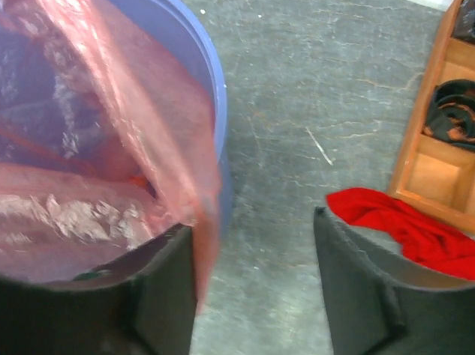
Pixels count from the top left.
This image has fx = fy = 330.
Measured only along the gripper's pointing direction, how far away from the fingertips is the red cloth at pixel <438, 247>? Spell it out.
four inches

Measured only along the gripper's pointing direction, how far away from the fingertips is the bucket at pixel <162, 16>? Spell it out.
six inches

Is the red cloth at pixel <438, 247> rightward of where the gripper currently is?
yes

Tell me the sideways offset of the bucket at pixel <162, 16> relative to the end effector. Spell it out.
left: three inches

